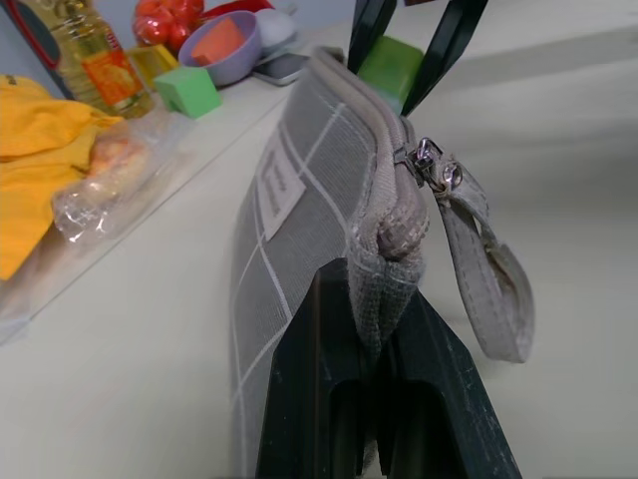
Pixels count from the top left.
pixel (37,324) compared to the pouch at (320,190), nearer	The pouch at (320,190).
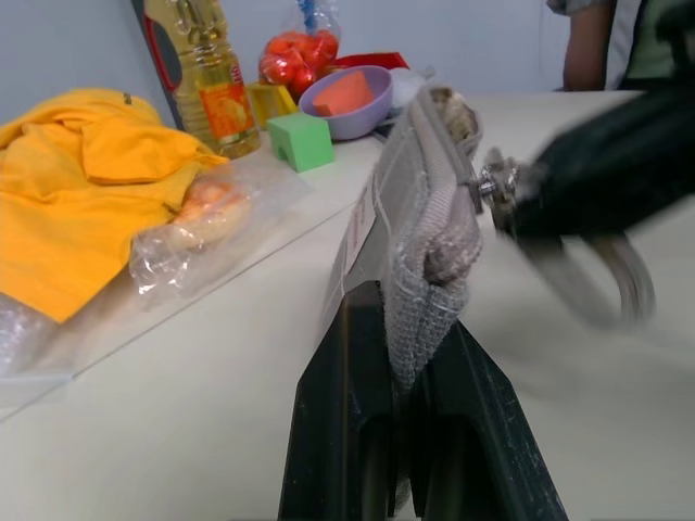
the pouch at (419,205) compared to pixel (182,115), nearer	The pouch at (419,205).
